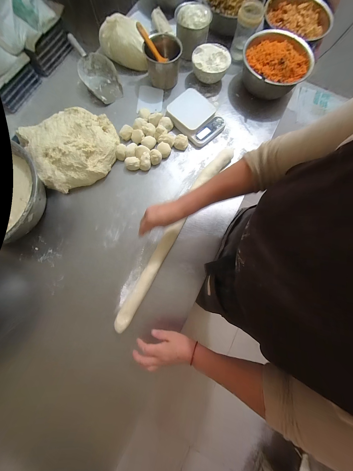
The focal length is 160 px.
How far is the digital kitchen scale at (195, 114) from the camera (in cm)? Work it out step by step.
Edges: (176, 97), (214, 138)
Actual size ≈ 20.2 cm
Size in the image = √((214 - 176)² + (138 - 97)²) = 56 px
Distance = focal length × actual size / size in the image = 160 × 20.2 / 56 = 57.7 cm
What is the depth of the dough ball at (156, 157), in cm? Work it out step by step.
Edges: (155, 148), (155, 166)
Actual size ≈ 5.9 cm
Size in the image = 166 - 148 = 18 px
Distance = focal length × actual size / size in the image = 160 × 5.9 / 18 = 52.4 cm
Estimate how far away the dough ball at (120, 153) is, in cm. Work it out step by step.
Edges: (120, 143), (120, 161)
Actual size ≈ 6.2 cm
Size in the image = 161 - 143 = 18 px
Distance = focal length × actual size / size in the image = 160 × 6.2 / 18 = 55.1 cm
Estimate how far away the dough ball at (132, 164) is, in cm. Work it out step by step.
Edges: (124, 163), (139, 163)
Actual size ≈ 5.3 cm
Size in the image = 139 - 124 = 15 px
Distance = focal length × actual size / size in the image = 160 × 5.3 / 15 = 56.5 cm
